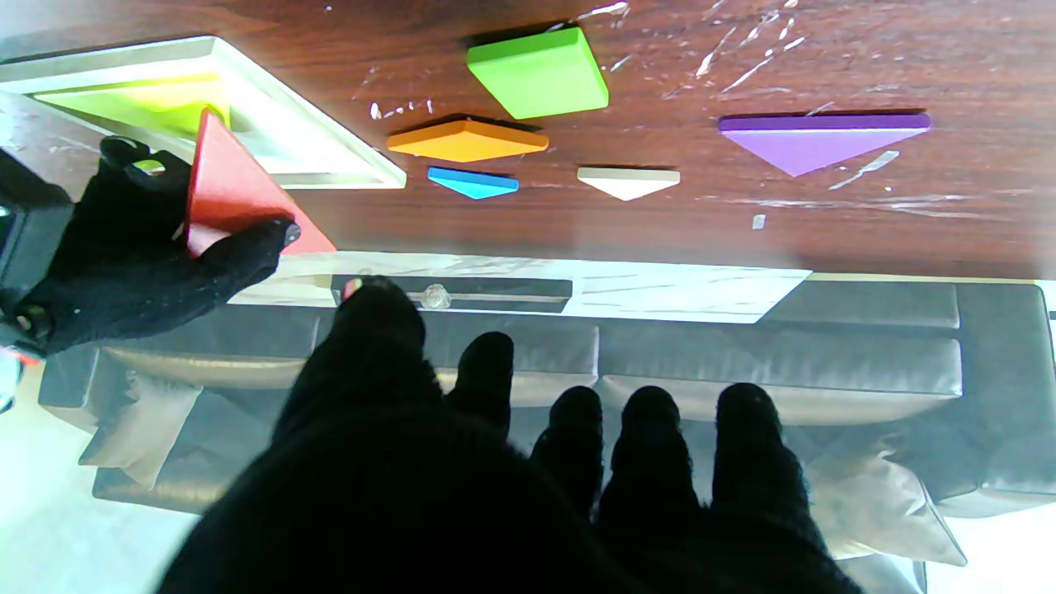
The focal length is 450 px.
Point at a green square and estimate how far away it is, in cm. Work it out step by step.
Pixel: (537, 71)
Endpoints: (486, 86), (597, 66)
Size in pixels = √((597 - 486)² + (86 - 66)²) = 113 px
Physical size ≈ 4.9 cm
Distance from the camera = focal length · physical size / size in pixels = 450 · 4.9 / 113 = 19.5 cm
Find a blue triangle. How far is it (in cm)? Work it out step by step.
Pixel: (474, 184)
Endpoints: (432, 180), (514, 191)
Size in pixels = √((514 - 432)² + (191 - 180)²) = 83 px
Physical size ≈ 6.0 cm
Distance from the camera = focal length · physical size / size in pixels = 450 · 6.0 / 83 = 32.5 cm
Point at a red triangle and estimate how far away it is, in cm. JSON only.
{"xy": [236, 199], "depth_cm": 26.2}
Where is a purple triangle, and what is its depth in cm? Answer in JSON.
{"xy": [801, 143], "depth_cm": 23.6}
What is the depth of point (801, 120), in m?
0.223
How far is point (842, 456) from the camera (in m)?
0.559
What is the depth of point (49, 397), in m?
0.790
